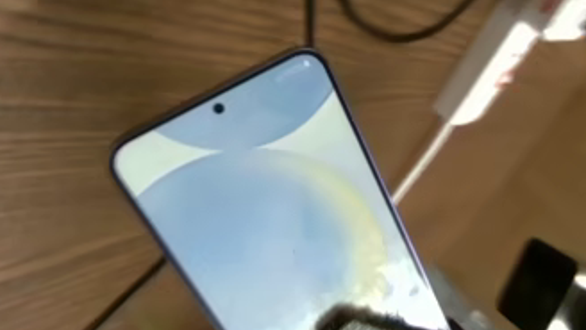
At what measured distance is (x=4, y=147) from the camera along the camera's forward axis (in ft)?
0.81

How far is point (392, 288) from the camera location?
21.0 centimetres

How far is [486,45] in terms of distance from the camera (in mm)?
442

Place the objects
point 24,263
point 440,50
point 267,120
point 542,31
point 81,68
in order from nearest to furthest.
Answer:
point 267,120
point 81,68
point 24,263
point 542,31
point 440,50

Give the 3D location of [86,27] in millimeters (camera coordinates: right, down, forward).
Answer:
(-74, -50, 233)

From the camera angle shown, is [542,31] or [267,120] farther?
[542,31]

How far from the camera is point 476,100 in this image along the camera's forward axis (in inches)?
18.63

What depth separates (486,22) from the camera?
0.44 m

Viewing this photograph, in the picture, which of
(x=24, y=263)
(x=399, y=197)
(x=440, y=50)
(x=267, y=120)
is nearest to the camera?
(x=267, y=120)

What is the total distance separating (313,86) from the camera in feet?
0.61

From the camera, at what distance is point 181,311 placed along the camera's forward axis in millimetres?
443

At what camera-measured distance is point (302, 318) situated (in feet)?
0.67

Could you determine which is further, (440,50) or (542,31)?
(440,50)

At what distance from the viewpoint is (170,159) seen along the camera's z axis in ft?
0.59

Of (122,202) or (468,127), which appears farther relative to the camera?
(468,127)

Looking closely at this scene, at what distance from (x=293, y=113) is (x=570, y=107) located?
0.71 metres

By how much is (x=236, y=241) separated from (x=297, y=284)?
0.03 metres

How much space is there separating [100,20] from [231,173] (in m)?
0.09

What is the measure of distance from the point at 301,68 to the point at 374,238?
0.06 metres

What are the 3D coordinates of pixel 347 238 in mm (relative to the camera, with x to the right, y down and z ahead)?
(19, 26, 201)

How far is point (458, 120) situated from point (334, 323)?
317mm

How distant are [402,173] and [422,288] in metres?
0.34

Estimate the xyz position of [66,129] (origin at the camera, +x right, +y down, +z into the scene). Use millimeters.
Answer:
(-92, -14, 260)
